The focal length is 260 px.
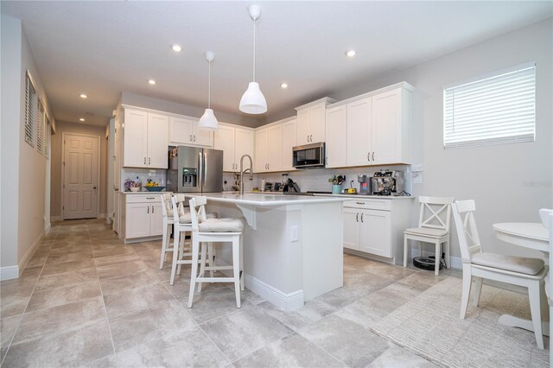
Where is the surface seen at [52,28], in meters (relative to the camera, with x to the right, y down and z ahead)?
(-2.48, -1.73, 2.87)

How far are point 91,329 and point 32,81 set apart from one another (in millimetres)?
3416

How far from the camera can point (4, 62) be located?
2678mm

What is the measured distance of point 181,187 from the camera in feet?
16.0

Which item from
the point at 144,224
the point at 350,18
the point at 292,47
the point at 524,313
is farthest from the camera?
the point at 144,224

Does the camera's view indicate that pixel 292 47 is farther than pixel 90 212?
No

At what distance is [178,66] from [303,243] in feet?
10.4

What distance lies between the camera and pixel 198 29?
2.88 metres

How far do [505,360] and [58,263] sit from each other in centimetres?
445

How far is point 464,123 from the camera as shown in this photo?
128 inches

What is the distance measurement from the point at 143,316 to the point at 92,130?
25.3 feet

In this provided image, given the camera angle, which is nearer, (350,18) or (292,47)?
(350,18)

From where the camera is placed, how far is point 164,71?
3930mm

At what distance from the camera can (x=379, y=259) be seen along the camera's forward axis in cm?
356

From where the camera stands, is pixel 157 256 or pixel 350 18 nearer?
pixel 350 18

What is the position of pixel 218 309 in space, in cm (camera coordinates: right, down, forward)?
(-47, 102, 211)

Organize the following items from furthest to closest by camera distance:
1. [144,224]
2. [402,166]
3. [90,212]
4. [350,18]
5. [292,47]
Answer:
[90,212] > [144,224] > [402,166] > [292,47] > [350,18]

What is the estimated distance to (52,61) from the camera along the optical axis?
3.68 m

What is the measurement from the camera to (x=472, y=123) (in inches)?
125

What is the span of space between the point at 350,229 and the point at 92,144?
783 cm

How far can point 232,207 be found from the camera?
285 cm

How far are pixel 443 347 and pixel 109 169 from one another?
7822 millimetres

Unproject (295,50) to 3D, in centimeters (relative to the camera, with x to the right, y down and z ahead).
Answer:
(24, -170, 331)
